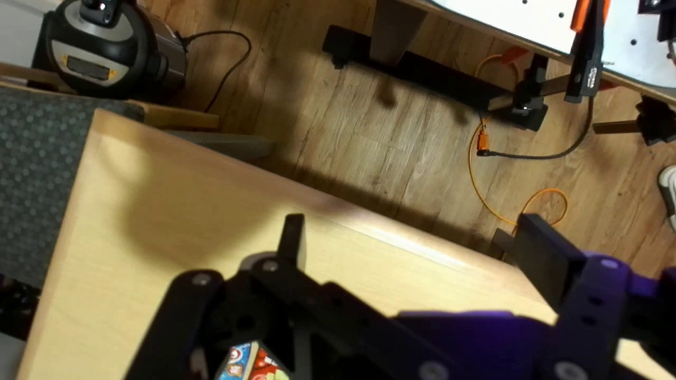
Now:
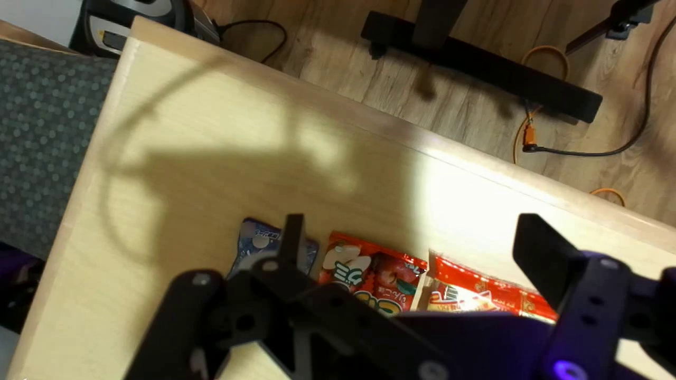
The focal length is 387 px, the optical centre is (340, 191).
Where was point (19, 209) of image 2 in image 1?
[1, 241]
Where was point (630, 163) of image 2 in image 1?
[574, 165]
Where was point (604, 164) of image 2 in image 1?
[550, 167]
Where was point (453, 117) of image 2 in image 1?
[412, 124]
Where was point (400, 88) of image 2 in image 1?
[362, 96]
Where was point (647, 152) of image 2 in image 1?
[589, 154]
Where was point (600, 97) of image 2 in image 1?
[545, 106]
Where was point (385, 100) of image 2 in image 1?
[348, 108]
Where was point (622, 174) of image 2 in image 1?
[566, 175]
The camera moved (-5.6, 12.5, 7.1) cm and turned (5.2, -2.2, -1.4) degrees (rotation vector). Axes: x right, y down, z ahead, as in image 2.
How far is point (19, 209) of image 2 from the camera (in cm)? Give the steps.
Same point in image 1: (1, 241)
Lens distortion: small
Without the rotation = (1, 241) rotated by (-5.2, 2.2, 1.4) degrees = (20, 267)
Parallax in y = 267 − 209 = 58 px
Pixels from centre = 267 − 191 = 76 px
Depth = (focal length × move down − pixels from centre × move ahead) / parallax = (387 × 12.5 − 76 × 7.1) / 58 = (4837.5 − 539.6) / 58 = 4297.9 / 58 = 74.1 cm
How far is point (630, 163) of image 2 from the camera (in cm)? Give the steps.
Same point in image 1: (574, 165)
Lens distortion: small
Without the rotation = (574, 165) rotated by (-5.2, 2.2, 1.4) degrees = (595, 206)
Parallax in y = 206 − 163 = 43 px
Pixels from centre = 206 − 191 = 15 px
Depth = (focal length × move down − pixels from centre × move ahead) / parallax = (387 × 12.5 − 15 × 7.1) / 43 = (4837.5 − 106.5) / 43 = 4731 / 43 = 110.0 cm
